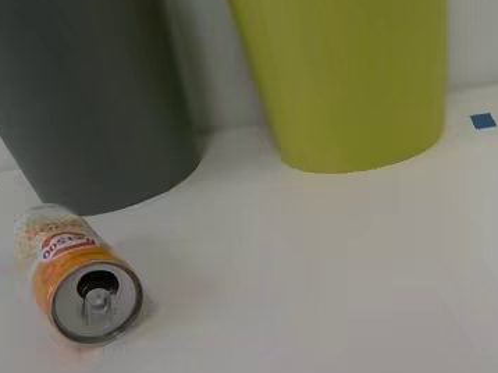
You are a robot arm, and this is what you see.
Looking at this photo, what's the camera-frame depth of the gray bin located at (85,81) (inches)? 16.7 inches
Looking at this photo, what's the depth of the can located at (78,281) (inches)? 11.8 inches
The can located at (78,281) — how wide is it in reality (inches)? 2.1 inches
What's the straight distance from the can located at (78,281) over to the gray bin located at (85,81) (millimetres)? 204 millimetres
